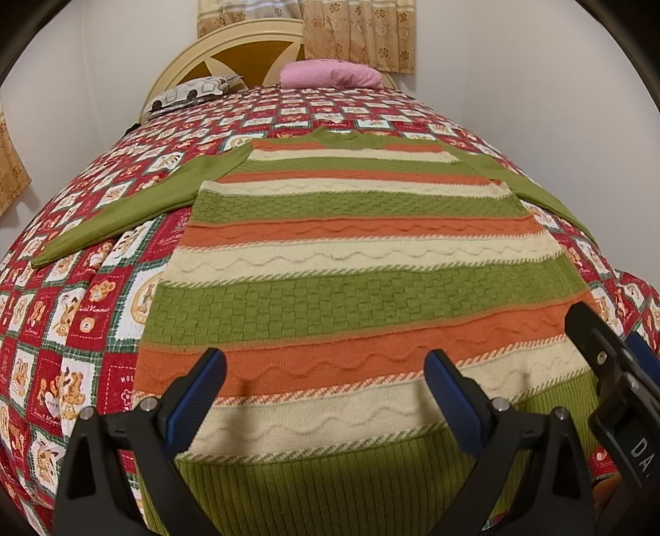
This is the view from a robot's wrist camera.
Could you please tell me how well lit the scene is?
Evenly and fairly brightly lit
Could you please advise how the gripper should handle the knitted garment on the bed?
Pinch a fold of the fabric gently and lift slowly so the knit doesn't snag or stretch.
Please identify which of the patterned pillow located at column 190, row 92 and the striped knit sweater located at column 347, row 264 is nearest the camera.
the striped knit sweater
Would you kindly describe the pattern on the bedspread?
Checked squares with small cartoon-like figures
